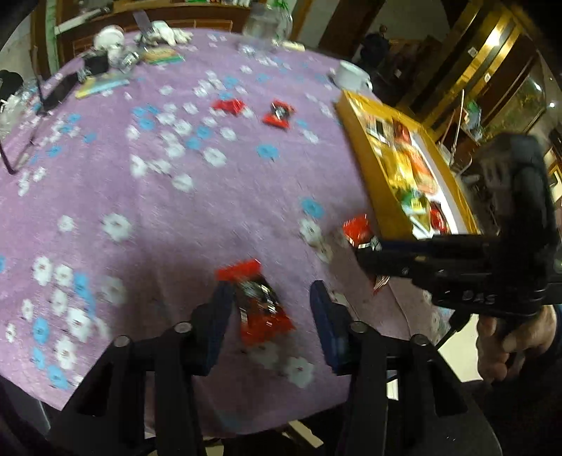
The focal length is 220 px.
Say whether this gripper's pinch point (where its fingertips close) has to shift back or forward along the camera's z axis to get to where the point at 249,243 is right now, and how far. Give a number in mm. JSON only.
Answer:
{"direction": "forward", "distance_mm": 54}

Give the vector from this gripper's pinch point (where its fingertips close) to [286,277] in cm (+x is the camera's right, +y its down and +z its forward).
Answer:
(1.3, 0.5, 4.9)

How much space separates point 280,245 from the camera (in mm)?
193

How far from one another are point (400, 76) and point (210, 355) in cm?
382.5

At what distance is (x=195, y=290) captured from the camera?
0.15 metres

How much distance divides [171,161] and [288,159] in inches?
5.28

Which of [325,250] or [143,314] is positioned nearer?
[143,314]

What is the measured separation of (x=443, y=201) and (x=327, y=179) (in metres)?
0.27

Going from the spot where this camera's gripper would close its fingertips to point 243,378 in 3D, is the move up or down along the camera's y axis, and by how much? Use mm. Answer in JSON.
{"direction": "down", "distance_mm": 70}

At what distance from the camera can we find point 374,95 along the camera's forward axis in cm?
51.7

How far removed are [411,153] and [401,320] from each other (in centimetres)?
30.5

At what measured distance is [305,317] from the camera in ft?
0.54

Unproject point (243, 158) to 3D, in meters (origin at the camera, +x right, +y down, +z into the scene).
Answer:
(-0.030, -0.080, 0.230)

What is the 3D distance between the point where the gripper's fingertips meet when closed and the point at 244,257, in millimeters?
53

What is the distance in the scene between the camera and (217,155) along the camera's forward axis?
222 millimetres

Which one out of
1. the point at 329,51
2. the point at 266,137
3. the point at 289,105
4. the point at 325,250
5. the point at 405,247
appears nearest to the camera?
the point at 405,247

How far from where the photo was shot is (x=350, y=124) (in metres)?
0.31

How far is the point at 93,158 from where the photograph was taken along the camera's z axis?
174mm

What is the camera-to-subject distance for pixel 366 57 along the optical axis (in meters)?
2.25

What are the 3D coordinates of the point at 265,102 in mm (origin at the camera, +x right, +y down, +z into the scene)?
(-8, -202, 301)

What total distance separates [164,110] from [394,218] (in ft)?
1.04

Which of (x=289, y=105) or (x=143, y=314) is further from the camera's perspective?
(x=289, y=105)

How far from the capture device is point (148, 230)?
16.1 cm

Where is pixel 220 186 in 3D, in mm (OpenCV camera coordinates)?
(-48, -43, 204)

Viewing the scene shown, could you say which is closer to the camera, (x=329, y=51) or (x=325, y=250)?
(x=325, y=250)

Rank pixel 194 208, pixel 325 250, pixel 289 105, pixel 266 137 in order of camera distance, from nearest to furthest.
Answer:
pixel 194 208 → pixel 325 250 → pixel 266 137 → pixel 289 105

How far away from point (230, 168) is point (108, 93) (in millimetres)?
280
